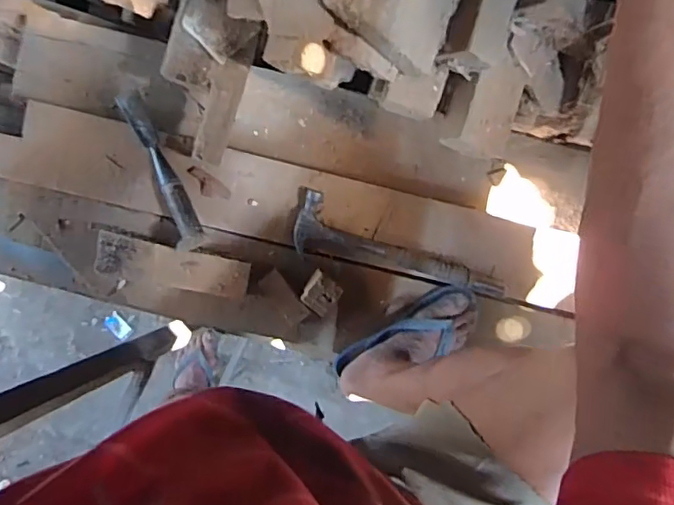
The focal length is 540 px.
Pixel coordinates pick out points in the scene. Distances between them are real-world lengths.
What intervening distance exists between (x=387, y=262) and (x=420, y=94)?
0.248 metres

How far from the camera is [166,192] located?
76.4 cm

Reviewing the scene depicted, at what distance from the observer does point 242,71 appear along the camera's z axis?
0.728 metres

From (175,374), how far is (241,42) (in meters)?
0.918

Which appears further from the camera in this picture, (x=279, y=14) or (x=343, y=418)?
(x=343, y=418)

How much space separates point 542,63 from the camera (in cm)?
68.8

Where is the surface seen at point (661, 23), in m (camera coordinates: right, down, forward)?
(0.158, -0.112, 0.270)

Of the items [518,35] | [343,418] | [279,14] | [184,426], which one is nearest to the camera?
[184,426]

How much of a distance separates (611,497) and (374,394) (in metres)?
0.531

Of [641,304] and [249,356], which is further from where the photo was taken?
[249,356]

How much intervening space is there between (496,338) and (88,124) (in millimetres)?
719

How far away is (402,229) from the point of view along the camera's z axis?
0.849 meters

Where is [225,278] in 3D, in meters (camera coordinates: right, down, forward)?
(-0.168, 0.039, 0.809)

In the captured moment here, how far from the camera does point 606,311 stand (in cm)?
29.4

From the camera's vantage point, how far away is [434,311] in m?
0.857

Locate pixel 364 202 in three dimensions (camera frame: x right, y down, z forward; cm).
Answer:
(4.2, -7.6, 83.2)

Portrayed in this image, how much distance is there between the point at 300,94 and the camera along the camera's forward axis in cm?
86.7

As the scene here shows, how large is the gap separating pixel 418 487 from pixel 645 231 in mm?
322

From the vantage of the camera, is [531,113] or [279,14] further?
[531,113]

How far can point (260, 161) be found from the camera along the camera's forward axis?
80.7 cm

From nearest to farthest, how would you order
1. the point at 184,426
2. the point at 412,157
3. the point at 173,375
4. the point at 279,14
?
the point at 184,426
the point at 279,14
the point at 412,157
the point at 173,375

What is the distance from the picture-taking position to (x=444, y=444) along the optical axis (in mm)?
512

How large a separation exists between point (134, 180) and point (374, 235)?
36.9cm
